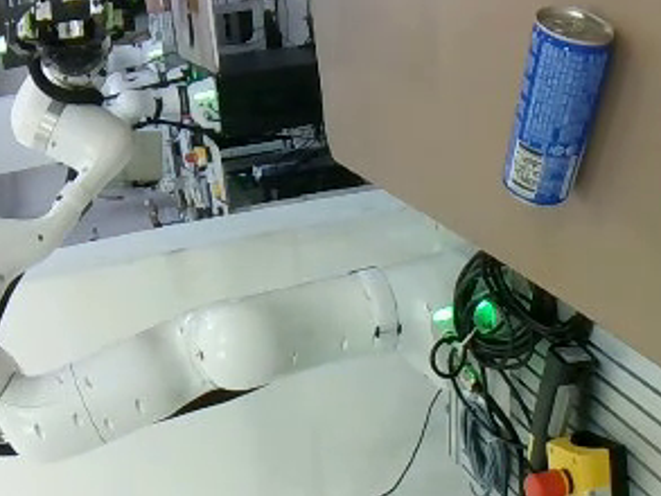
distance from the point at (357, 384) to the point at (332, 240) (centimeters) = 40.8
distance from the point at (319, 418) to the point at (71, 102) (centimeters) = 131.2
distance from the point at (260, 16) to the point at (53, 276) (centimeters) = 217.2
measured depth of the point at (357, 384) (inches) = 84.3
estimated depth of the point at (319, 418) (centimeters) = 213.8
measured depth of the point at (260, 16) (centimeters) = 366.7
